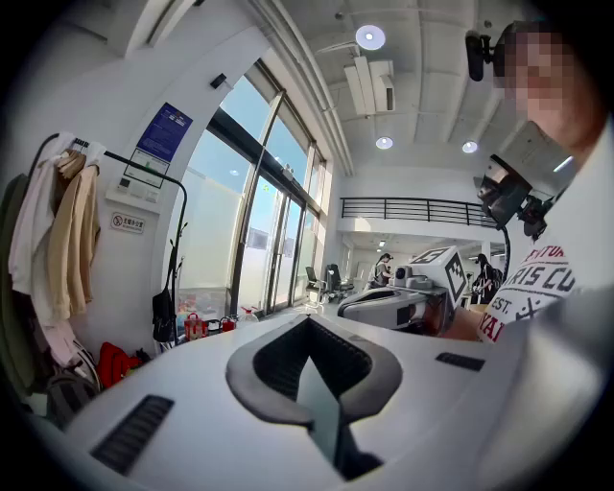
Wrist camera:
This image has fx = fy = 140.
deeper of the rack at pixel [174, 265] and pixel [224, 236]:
pixel [224, 236]
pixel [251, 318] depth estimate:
152 cm
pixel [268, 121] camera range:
209 cm
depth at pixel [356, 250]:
564 cm
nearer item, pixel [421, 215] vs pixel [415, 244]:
pixel [421, 215]
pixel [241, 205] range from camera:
193 cm
